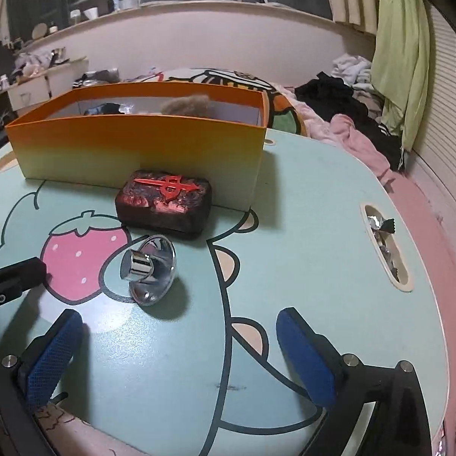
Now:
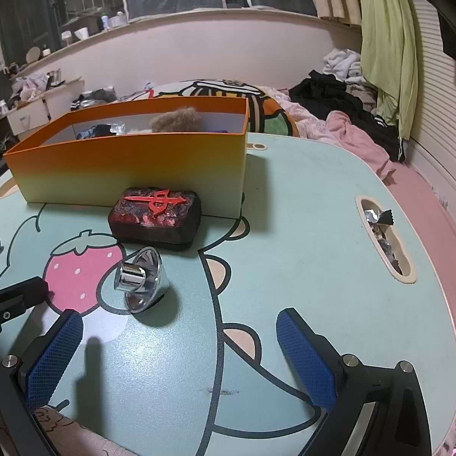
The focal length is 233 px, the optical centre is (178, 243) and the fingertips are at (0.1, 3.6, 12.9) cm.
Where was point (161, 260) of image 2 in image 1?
[174, 250]
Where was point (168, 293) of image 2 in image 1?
[176, 282]
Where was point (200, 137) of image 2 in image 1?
[215, 125]
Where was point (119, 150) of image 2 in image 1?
[128, 130]
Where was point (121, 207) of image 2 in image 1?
[131, 189]
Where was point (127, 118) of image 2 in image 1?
[136, 99]
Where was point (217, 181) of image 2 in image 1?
[231, 171]
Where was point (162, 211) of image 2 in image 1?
[174, 197]
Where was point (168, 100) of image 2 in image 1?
[180, 85]
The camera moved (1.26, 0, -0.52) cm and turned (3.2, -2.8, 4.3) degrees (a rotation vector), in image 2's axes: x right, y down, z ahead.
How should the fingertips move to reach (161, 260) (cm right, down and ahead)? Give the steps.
In image 1: (174, 250)
Lens distortion: small
Corrected for the turn = (174, 250) rotated by (-3.2, 2.8, -4.3) degrees = (186, 263)
Parallax in x = 186 − 161 = 25 px
Pixels from centre = 186 − 178 = 8 px
Depth = (focal length × move right − pixels from centre × move ahead) / parallax = (233 × 1.26 − 8 × (-0.52)) / 25 = (293.58 − (-4.16)) / 25 = 297.74 / 25 = 11.9 cm
Right of the camera = (x − centre x) × depth / focal length = (161 − 178) × 11.9 / 233 = -0.9 cm
Down from the camera = (y − centre y) × depth / focal length = (260 − 243) × 11.9 / 233 = 0.9 cm
Offset = (right, down, depth) − fingertips = (-0.9, 0.9, 11.9) − (0.1, 3.6, 12.9) = (-1.0, -2.7, -1.0) cm
Between the fingers? no
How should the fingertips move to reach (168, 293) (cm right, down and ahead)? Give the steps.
In image 1: (176, 282)
Lens distortion: small
Corrected for the turn = (176, 282) rotated by (-3.2, 2.8, -4.3) degrees = (191, 295)
Parallax in x = 191 − 168 = 23 px
Pixels from centre = 191 − 178 = 13 px
Depth = (focal length × move right − pixels from centre × move ahead) / parallax = (233 × 1.26 − 13 × (-0.52)) / 23 = (293.58 − (-6.76)) / 23 = 300.34 / 23 = 13.1 cm
Right of the camera = (x − centre x) × depth / focal length = (168 − 178) × 13.1 / 233 = -0.6 cm
Down from the camera = (y − centre y) × depth / focal length = (293 − 243) × 13.1 / 233 = 2.8 cm
Offset = (right, down, depth) − fingertips = (-0.6, 2.8, 13.1) − (0.1, 3.6, 12.9) = (-0.7, -0.8, 0.2) cm
Between the fingers? yes
